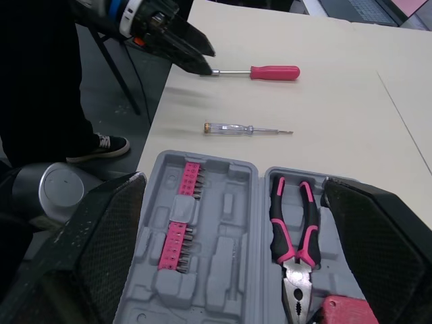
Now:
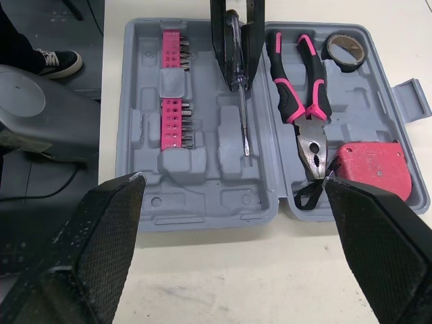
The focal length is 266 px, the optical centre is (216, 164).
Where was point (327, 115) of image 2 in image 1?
[315, 262]
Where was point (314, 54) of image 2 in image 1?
[311, 201]
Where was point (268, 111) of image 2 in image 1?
[260, 249]
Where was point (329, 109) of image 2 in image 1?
[318, 256]
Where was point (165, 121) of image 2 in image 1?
[168, 242]
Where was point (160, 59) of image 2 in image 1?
[179, 184]
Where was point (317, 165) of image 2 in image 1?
[298, 314]
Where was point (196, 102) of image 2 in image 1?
[199, 228]
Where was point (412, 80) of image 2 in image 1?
hidden
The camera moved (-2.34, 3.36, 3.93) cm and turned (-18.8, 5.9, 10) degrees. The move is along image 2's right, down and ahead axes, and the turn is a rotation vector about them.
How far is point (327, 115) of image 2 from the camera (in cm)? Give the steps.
Same point in image 1: (315, 262)
Lens distortion: small
Corrected for the turn = (315, 262) rotated by (18.8, -5.9, -10) degrees = (287, 155)
Parallax in x = 287 − 327 = -40 px
Pixels from centre = 287 − 216 = 71 px
Depth = (focal length × move right − pixels from centre × move ahead) / parallax = (266 × (-2.34) − 71 × 3.93) / (-40) = (-622.44 − 279.03) / (-40) = -901.47 / (-40) = 22.5 cm
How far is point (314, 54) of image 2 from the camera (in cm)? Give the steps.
Same point in image 1: (311, 201)
Lens distortion: small
Corrected for the turn = (311, 201) rotated by (18.8, -5.9, -10) degrees = (280, 99)
Parallax in y = 99 − 54 = 45 px
Pixels from centre = 99 − 164 = -65 px
Depth = (focal length × move down − pixels from centre × move ahead) / parallax = (266 × 3.36 − (-65) × 3.93) / 45 = (893.76 − (-255.45)) / 45 = 1149.21 / 45 = 25.5 cm
